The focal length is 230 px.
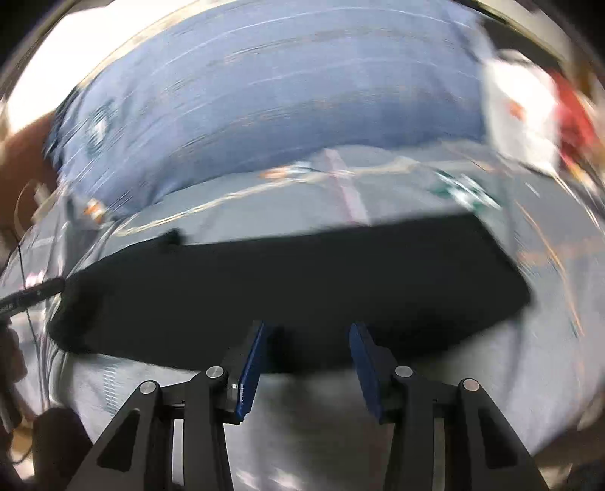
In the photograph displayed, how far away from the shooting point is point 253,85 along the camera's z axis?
13.35 inches

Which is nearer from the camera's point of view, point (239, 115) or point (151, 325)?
point (151, 325)

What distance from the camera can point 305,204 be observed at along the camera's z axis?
25.1cm

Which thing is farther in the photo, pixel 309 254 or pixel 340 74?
pixel 340 74

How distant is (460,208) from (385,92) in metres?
0.307

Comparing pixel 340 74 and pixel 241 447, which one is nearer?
pixel 241 447

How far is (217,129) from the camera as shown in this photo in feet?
1.251

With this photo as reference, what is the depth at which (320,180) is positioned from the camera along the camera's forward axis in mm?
287

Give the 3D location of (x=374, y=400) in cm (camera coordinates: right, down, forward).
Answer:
(2.5, 4.7, 7.0)

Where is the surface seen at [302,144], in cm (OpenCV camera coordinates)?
(-0.3, -24.0, 40.9)

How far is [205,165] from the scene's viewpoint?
1.389 feet

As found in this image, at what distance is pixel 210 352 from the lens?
14.5 cm

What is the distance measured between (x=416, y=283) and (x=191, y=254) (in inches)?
7.89

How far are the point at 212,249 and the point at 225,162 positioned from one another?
29.9cm

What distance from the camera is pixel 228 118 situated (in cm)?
37.1

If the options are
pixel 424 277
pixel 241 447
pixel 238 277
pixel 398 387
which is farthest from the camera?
pixel 238 277

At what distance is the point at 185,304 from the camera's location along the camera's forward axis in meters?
0.175

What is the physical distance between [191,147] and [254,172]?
0.159 metres

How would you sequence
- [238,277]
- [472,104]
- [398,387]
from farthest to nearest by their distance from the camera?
[472,104] → [238,277] → [398,387]

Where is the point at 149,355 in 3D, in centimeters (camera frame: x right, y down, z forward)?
(-12.7, 7.2, 15.2)

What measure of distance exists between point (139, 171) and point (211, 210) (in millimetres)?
311

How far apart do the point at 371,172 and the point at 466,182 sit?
4.98 inches

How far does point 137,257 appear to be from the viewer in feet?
0.733
